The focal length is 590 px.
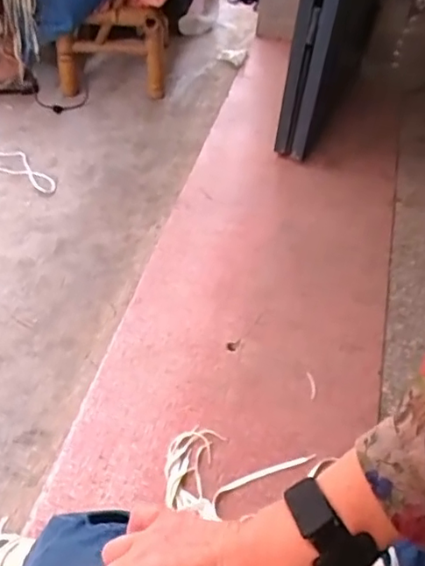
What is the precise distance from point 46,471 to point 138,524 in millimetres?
611

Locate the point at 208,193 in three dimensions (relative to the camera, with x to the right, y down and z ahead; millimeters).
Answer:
(-9, -219, 1441)

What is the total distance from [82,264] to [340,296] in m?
0.557

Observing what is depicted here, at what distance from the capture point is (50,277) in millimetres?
1251

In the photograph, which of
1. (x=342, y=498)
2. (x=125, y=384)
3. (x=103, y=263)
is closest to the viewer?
(x=342, y=498)

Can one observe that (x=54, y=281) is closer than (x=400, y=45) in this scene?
Yes

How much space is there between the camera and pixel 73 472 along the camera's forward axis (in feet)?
3.046

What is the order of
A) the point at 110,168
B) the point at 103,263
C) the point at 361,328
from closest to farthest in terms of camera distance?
the point at 361,328 < the point at 103,263 < the point at 110,168

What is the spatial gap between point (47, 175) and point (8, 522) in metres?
0.880

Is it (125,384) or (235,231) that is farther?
(235,231)

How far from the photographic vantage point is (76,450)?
3.118 ft

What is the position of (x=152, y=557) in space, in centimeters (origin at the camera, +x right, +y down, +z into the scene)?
(-3.5, 16.0, 33.9)

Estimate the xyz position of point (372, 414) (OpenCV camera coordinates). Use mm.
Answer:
(293, 241, 1067)

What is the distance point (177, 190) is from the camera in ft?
4.639

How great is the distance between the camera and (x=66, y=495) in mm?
905

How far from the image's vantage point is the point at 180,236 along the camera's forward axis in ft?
4.359

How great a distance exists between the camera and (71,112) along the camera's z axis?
1.671 meters

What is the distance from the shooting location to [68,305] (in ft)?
3.965

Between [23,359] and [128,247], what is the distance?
355 mm

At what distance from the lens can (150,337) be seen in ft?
3.687

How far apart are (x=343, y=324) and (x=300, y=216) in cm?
36.5

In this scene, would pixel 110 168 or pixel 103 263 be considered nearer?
pixel 103 263

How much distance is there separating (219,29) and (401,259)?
124.9cm
